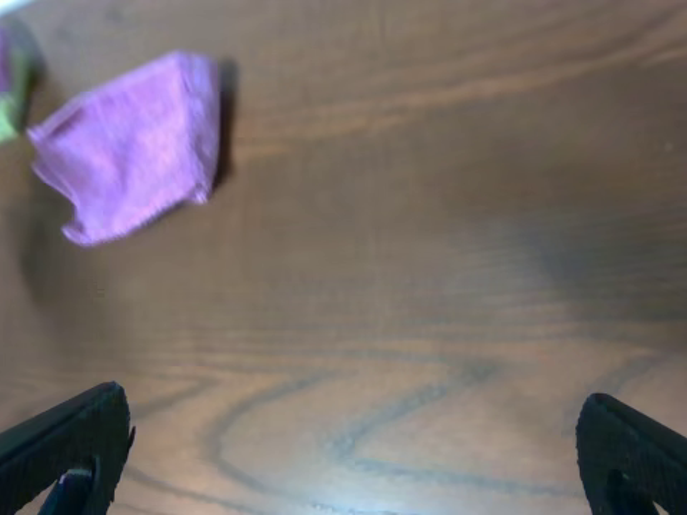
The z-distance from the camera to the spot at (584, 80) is 30 cm.
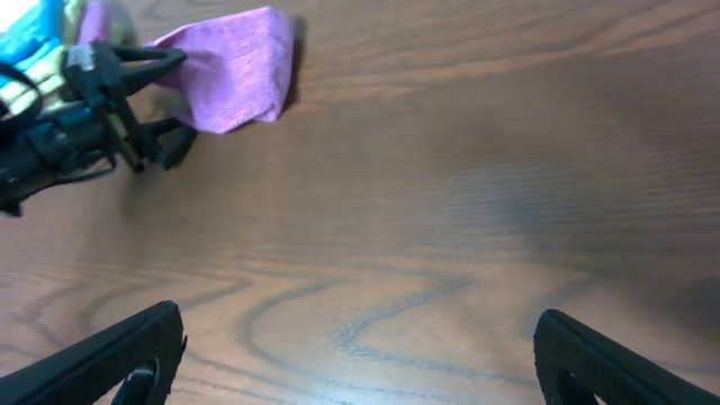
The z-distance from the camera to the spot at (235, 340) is 32 cm.
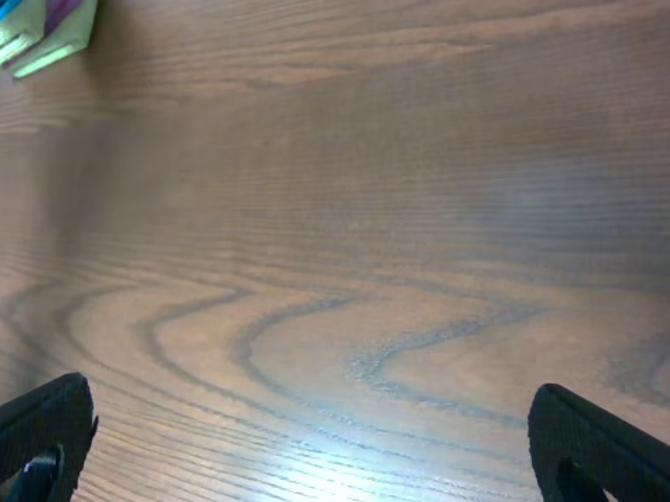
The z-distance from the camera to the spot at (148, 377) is 35 cm.
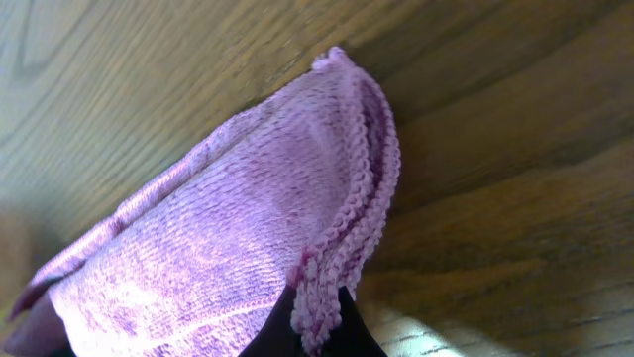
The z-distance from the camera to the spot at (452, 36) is 9 cm.
